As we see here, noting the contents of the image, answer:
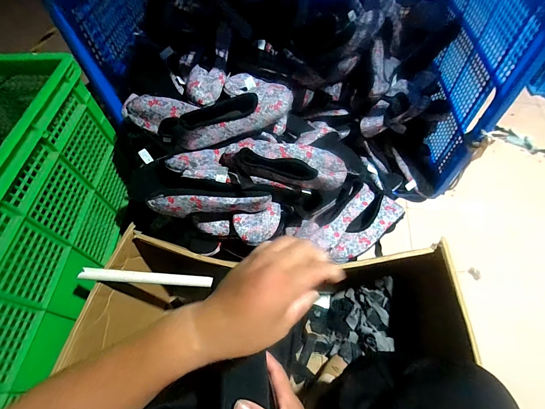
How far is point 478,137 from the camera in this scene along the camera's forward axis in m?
0.80

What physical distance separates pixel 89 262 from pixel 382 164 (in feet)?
2.95

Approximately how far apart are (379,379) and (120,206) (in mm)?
789

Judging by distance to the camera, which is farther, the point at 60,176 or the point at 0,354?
the point at 60,176

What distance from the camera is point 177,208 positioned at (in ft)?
1.95

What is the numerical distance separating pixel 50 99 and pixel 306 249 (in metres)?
0.65

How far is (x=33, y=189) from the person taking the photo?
572 mm

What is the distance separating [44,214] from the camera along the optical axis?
0.60 metres

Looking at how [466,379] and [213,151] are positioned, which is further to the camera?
[213,151]

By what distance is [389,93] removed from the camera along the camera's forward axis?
33.97 inches

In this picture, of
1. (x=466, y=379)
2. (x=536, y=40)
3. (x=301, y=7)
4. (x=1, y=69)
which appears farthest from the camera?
(x=301, y=7)

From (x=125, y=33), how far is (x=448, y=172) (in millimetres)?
1080

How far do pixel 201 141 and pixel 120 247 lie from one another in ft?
1.00

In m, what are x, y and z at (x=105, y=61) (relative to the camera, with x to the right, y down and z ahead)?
(-0.439, -0.375, 0.764)

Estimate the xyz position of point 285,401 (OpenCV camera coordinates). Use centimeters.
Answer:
(1.5, 22.9, 33.8)

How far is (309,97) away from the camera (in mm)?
854

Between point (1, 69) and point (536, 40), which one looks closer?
point (536, 40)

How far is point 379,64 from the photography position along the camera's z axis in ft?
2.77

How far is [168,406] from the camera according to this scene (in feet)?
1.30

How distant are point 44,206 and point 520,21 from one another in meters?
1.13

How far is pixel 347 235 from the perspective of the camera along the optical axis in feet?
2.22

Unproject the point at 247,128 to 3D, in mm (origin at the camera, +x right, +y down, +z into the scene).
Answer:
(-54, -163, 619)

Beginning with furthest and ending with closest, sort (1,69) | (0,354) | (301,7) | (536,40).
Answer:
1. (301,7)
2. (1,69)
3. (536,40)
4. (0,354)
